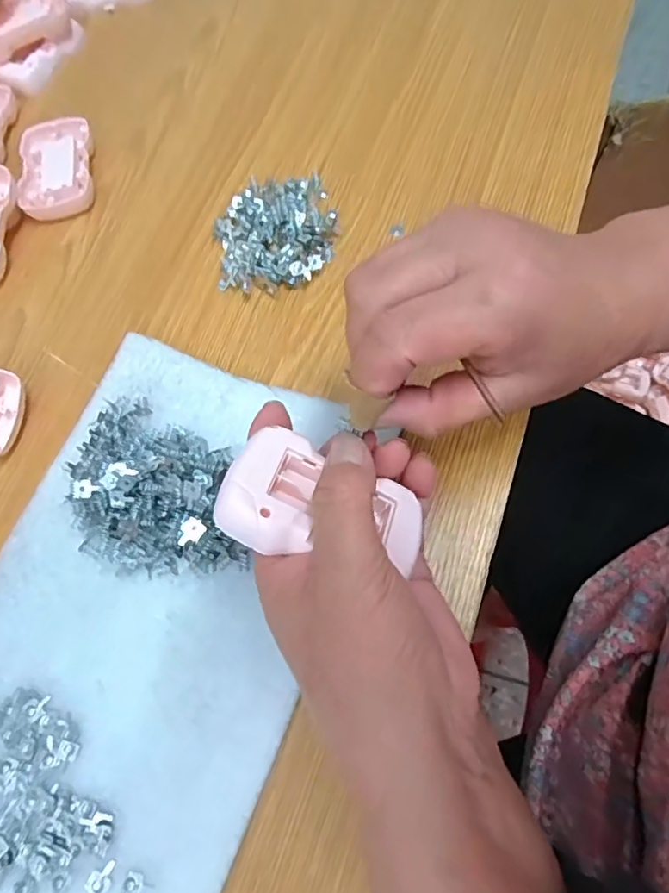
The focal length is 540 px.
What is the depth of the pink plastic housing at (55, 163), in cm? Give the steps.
Opposite edges: (55, 119), (55, 220)
Real size ≈ 7.9 cm
Size in pixels = 220 - 119 = 101 px
Distance from the camera = focal length · real size / size in pixels = 540 · 7.9 / 101 = 42.2 cm
